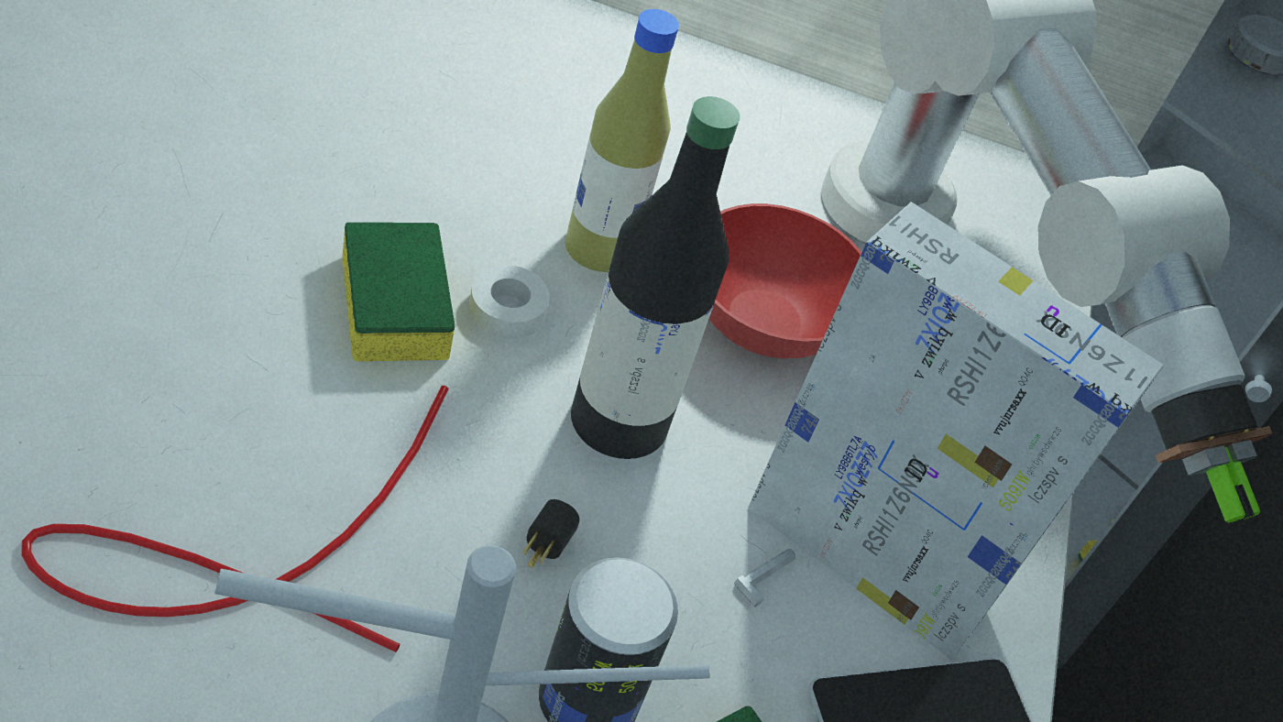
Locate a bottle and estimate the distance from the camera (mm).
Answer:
(624, 145), 1119 mm

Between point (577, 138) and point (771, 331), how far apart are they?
267mm

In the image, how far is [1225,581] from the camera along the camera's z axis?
5.187 feet

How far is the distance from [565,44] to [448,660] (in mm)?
787

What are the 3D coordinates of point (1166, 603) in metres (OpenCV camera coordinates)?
(0.617, 0.285, 1.729)

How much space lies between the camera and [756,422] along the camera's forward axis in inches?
45.07

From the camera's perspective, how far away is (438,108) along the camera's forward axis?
1.31 m

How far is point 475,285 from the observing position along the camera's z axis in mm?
1153

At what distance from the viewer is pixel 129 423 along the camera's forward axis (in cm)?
102.3

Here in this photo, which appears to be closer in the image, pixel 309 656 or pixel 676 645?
pixel 309 656

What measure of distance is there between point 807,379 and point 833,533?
130 millimetres

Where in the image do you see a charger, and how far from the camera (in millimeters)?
(552,530), 998 millimeters

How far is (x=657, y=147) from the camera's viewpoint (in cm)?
113.1

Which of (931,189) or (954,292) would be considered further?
(931,189)

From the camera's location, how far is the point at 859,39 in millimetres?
1418

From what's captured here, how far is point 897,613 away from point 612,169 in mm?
397

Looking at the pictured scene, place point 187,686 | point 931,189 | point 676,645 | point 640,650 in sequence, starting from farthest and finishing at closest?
point 931,189
point 676,645
point 187,686
point 640,650

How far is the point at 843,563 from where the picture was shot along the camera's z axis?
1.05 metres

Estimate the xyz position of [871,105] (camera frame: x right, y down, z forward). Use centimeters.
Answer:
(22.8, -25.2, 145.3)
